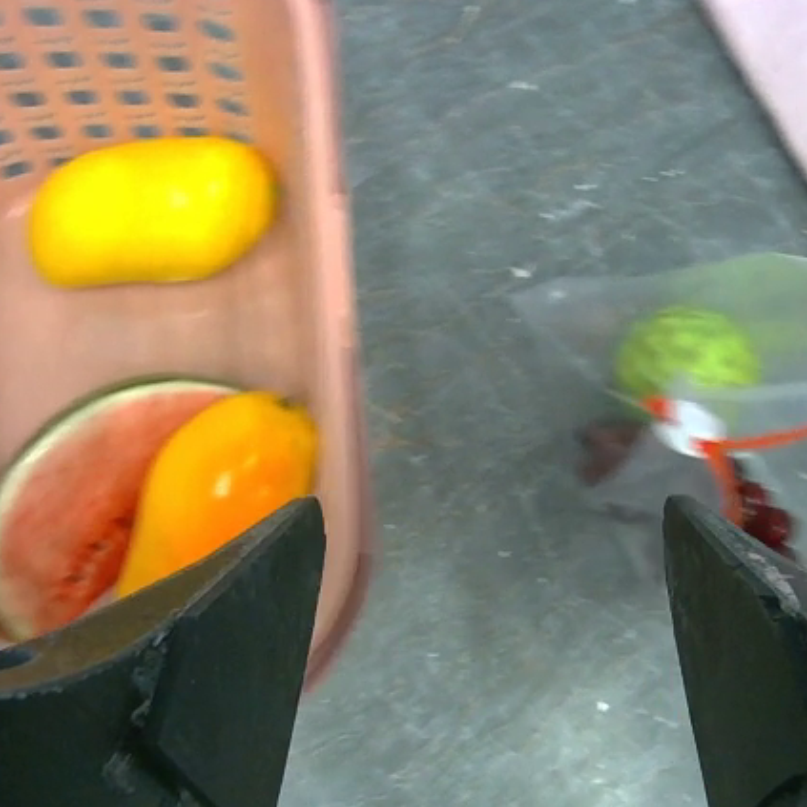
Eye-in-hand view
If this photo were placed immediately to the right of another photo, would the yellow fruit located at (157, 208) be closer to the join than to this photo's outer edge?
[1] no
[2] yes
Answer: [2]
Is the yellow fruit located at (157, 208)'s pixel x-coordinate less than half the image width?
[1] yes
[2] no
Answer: [1]
